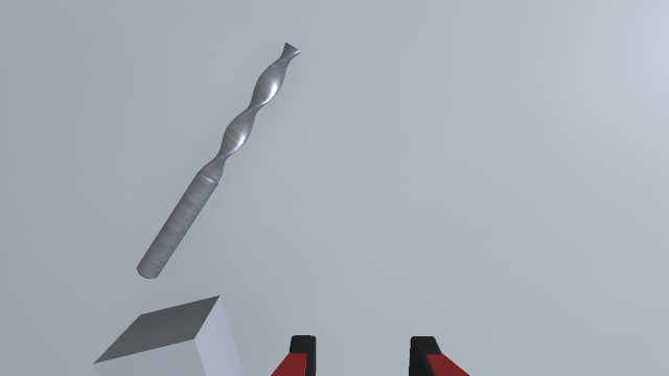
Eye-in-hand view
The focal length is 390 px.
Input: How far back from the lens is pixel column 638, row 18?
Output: 5.1 inches
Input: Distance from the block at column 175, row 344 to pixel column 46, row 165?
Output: 3.0 inches
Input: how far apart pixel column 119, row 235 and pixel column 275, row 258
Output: 2.1 inches
